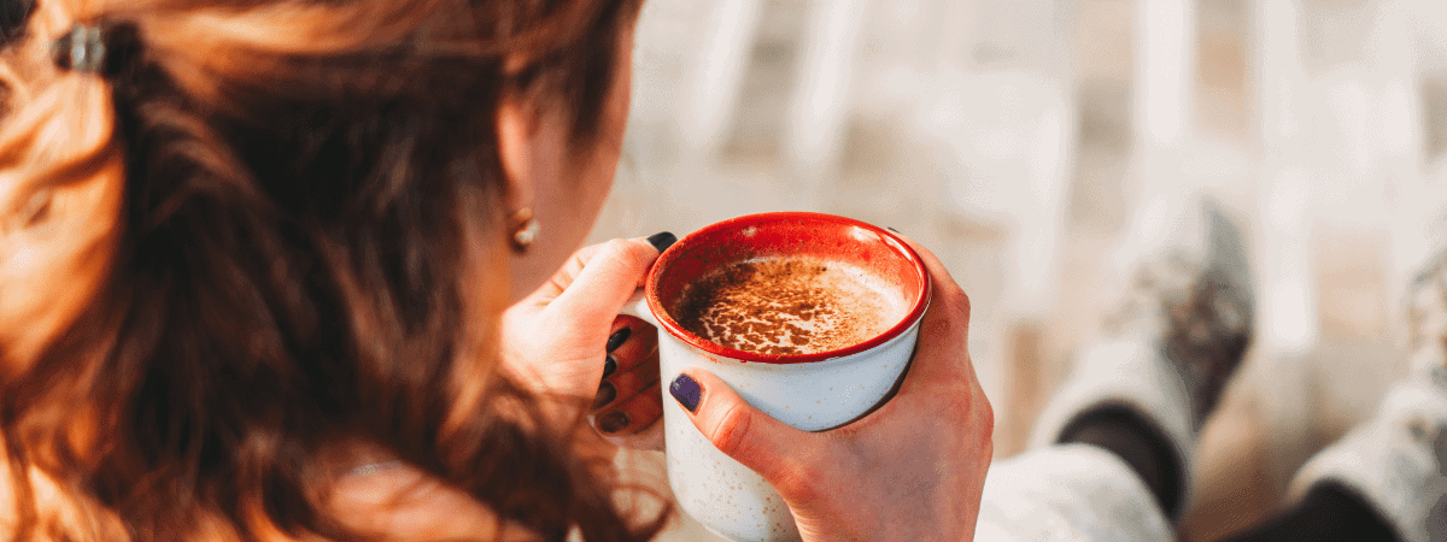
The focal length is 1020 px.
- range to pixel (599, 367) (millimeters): 370
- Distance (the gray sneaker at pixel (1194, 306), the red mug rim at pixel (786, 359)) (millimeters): 708
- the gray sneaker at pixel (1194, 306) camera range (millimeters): 882
